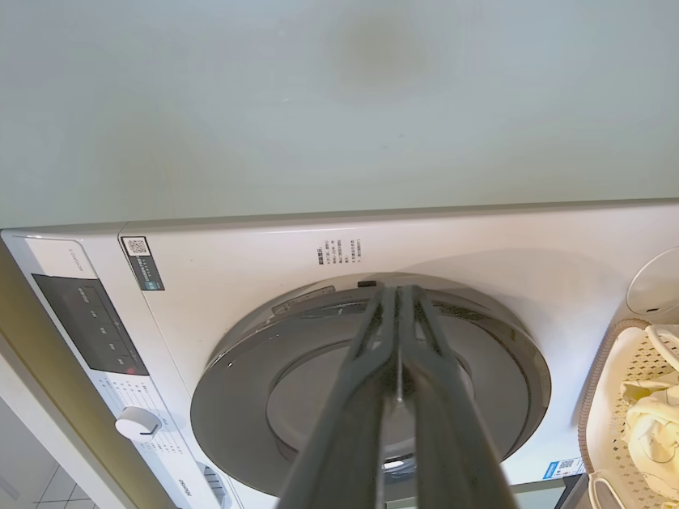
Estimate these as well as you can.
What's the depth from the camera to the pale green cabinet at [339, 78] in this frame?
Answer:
33.0 centimeters
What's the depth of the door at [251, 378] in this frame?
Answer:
50.5 centimeters
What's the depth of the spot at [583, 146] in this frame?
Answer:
35.4 centimeters
